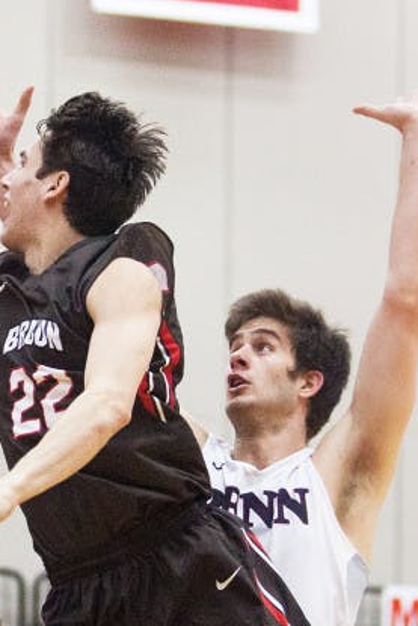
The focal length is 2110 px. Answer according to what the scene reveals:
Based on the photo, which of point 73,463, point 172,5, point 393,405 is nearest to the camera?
point 73,463

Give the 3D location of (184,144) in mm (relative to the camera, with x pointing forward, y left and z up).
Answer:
(16355, 188, 1302)

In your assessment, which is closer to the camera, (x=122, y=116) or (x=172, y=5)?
(x=122, y=116)

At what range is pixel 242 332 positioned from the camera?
5.78 metres

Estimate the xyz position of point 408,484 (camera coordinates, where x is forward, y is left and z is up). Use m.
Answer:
(16.83, -1.59, -1.37)

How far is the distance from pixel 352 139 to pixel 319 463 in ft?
37.6

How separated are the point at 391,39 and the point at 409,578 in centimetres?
432

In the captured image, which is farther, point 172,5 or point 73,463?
point 172,5

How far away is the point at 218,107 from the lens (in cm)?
1654

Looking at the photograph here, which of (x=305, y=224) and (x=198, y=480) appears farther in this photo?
(x=305, y=224)

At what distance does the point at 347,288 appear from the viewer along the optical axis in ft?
55.2

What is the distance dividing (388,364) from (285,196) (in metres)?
11.2

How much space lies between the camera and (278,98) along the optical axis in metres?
16.7

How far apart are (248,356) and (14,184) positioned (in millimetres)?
927

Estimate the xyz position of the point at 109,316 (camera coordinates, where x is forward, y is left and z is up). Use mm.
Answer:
(4697, 222, -7)

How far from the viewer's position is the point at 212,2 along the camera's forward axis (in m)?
16.3

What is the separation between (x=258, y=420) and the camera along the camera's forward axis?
5682mm

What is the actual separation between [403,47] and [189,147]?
2.10 meters

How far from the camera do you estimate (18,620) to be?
15149 mm

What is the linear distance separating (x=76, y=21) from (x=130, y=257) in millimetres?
11535

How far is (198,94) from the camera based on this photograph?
16.5 meters

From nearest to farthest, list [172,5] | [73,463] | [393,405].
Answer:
[73,463]
[393,405]
[172,5]

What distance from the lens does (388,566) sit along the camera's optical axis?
1666cm
